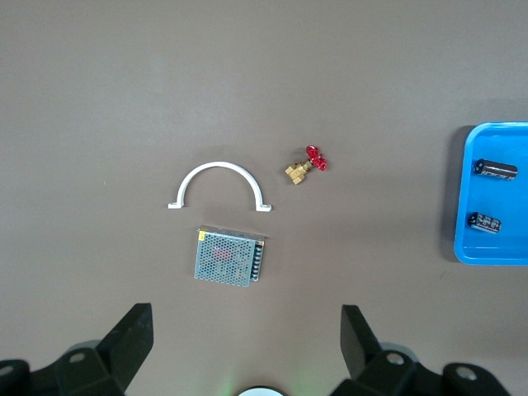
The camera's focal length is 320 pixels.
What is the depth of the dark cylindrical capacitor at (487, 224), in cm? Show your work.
Physical size: about 6.0 cm
Edges: (469, 218), (500, 228)
Apparent size = sqrt((500 - 469)^2 + (228 - 218)^2) = 33 px
Distance from the camera = focal length * physical size / apparent size = 320 * 6.0 / 33 = 58.2 cm
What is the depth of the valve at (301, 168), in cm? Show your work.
Physical size: about 7.0 cm
Edges: (290, 177), (320, 154)
Apparent size = sqrt((320 - 290)^2 + (177 - 154)^2) = 38 px
Distance from the camera = focal length * physical size / apparent size = 320 * 7.0 / 38 = 58.9 cm
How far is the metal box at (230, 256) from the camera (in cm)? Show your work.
Physical size: about 12.6 cm
Edges: (197, 251), (261, 262)
Apparent size = sqrt((261 - 197)^2 + (262 - 251)^2) = 65 px
Distance from the camera = focal length * physical size / apparent size = 320 * 12.6 / 65 = 62.0 cm
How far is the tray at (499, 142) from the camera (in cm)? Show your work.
Physical size: about 26.2 cm
Edges: (491, 123), (491, 264)
Apparent size = 264 - 123 = 141 px
Distance from the camera = focal length * physical size / apparent size = 320 * 26.2 / 141 = 59.5 cm
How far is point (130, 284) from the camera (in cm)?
68.0
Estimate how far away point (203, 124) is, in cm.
60.9
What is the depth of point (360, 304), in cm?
66.0
